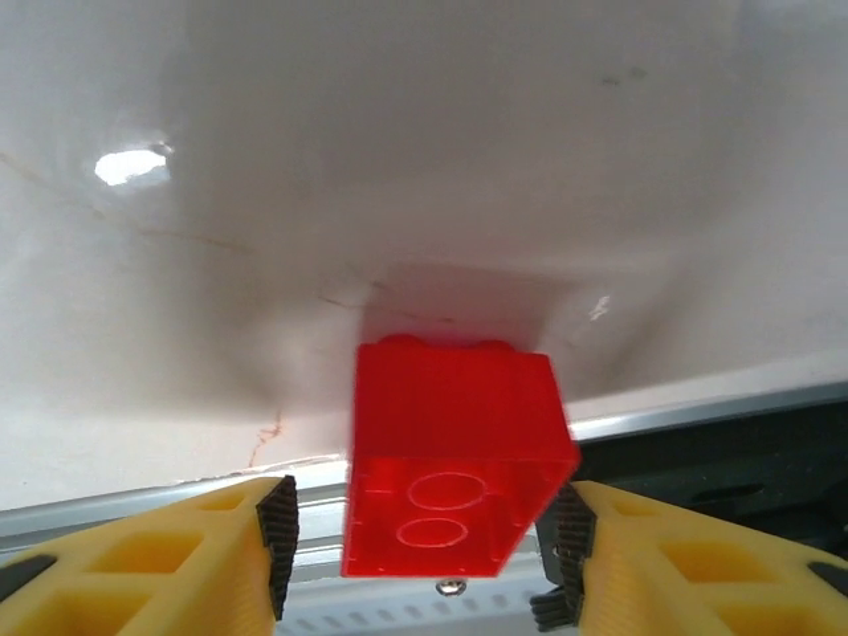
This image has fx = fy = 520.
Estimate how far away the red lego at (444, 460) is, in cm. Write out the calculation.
True size ≈ 3.2 cm
Opposite edges: (351, 454), (573, 470)
Size in pixels = √((573 − 351)² + (470 − 454)²) = 223 px
Depth = focal length × true size ÷ size in pixels = 520 × 3.2 ÷ 223 = 7.5 cm
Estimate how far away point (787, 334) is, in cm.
9.4
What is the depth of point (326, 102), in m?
0.06
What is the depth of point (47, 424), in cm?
10.3
